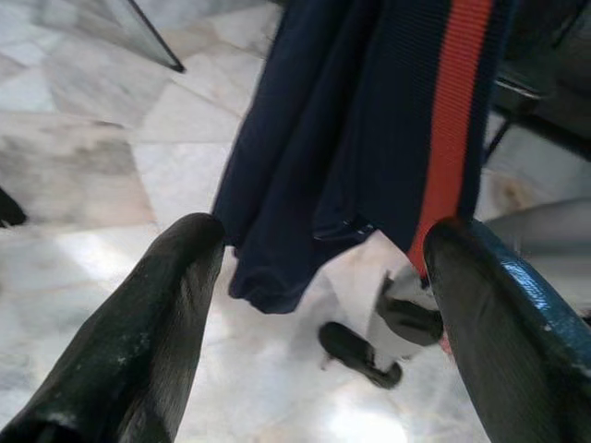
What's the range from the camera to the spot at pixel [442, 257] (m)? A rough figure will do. around 0.09 metres
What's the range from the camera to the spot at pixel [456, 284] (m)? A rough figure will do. around 0.08 metres
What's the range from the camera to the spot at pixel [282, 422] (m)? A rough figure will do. around 0.69 metres
